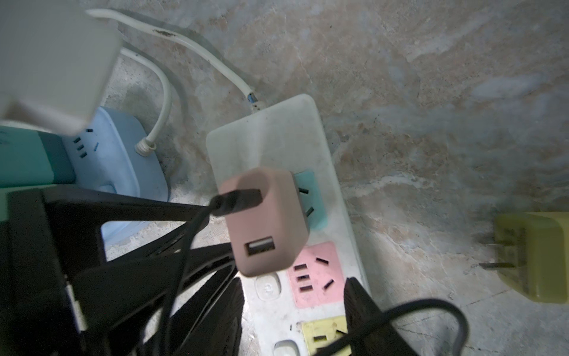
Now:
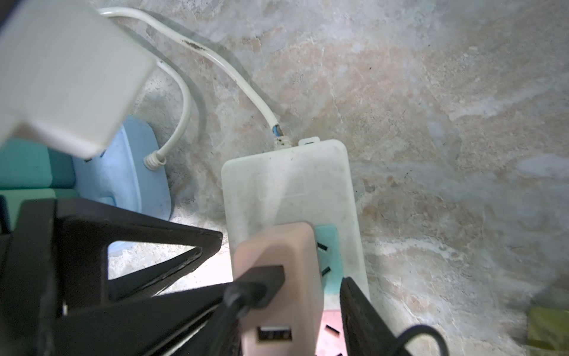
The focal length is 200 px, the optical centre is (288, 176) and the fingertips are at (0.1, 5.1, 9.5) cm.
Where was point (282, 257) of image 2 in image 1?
[258, 182]
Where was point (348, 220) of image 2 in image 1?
[323, 163]
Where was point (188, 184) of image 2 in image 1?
[180, 166]
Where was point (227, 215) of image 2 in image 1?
[217, 182]
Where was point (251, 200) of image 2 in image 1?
[236, 162]
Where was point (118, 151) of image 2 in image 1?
[110, 142]
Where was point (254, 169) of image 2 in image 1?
[234, 134]
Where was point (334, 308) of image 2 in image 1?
[320, 242]
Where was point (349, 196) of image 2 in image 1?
[321, 142]
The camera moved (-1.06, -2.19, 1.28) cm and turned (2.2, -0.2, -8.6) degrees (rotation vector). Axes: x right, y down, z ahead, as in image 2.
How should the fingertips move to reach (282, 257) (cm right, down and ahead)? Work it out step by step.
Match in image 1: (258, 182)
Lens distortion: small
With the camera's turn undone = (258, 182) rotated by (-2.2, 0.2, 8.6) degrees = (258, 185)
Disparity in y = 185 − 257 = -72 px
Pixels from centre = 185 − 176 = 9 px
Depth = (focal length × move down − pixels from centre × move ahead) / disparity = (200 × (-2.19) − 9 × 1.28) / (-72) = (-438 − 11.52) / (-72) = -449.52 / (-72) = 6.2 cm
Right of the camera = (x − centre x) × depth / focal length = (282 − 288) × 6.2 / 200 = -0.2 cm
Down from the camera = (y − centre y) × depth / focal length = (257 − 176) × 6.2 / 200 = 2.5 cm
From the fingertips = (right, down, depth) − fingertips = (-0.2, 2.5, 6.2) − (0.1, 5.1, 9.5) = (-0.3, -2.6, -3.3) cm
Between the fingers? no
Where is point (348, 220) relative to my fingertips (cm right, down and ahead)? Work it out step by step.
Match in image 1: (323, 163)
Lens distortion: small, but non-square pixels can throw off triangulation
Estimated depth ≈ 10.9 cm
Right of the camera = (x − centre x) × depth / focal length = (348 − 288) × 10.9 / 200 = 3.3 cm
Down from the camera = (y − centre y) × depth / focal length = (220 − 176) × 10.9 / 200 = 2.4 cm
From the fingertips = (right, down, depth) − fingertips = (3.3, 2.4, 10.9) − (0.1, 5.1, 9.5) = (3.2, -2.7, 1.4) cm
Between the fingers? no
